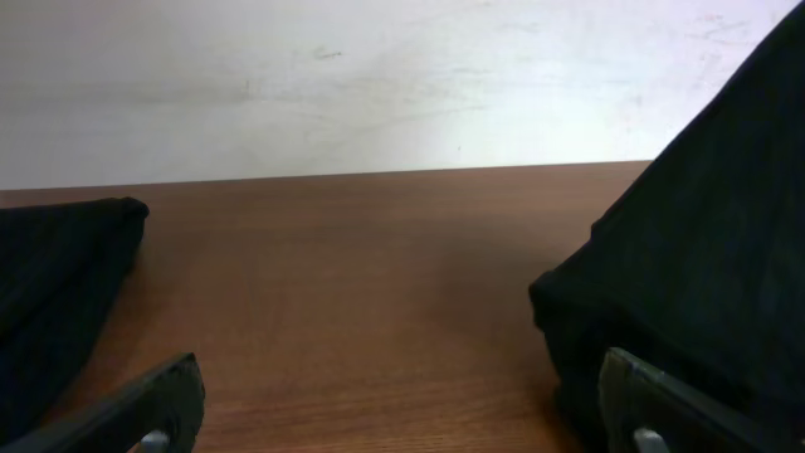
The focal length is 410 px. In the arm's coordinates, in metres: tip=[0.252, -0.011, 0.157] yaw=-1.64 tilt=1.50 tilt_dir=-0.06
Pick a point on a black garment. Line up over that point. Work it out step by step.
Black garment: pixel (68, 243)
Where the gripper would land: below the picture
Offset right in the picture: about -0.272 m
Offset up in the picture: about 0.208 m
Picture right, in the arm's axes = (cos(yaw), sin(yaw)) = (cos(-1.64), sin(-1.64)) = (-0.069, -0.998)
Picture up, in the arm's axes = (-sin(yaw), cos(yaw)) = (0.998, -0.069)
Move = offset right * picture right + offset up * picture up = -0.272 * (-0.069, -0.998) + 0.208 * (0.998, -0.069) = (0.226, 0.257) m
Goal = tip + move = (0.252, -0.011) + (0.226, 0.257) = (0.478, 0.246) m
Distance to move = sqrt(0.226^2 + 0.257^2) = 0.342 m
Lined up before moving (within 0.02 m)? 0.342 >= 0.02, so no
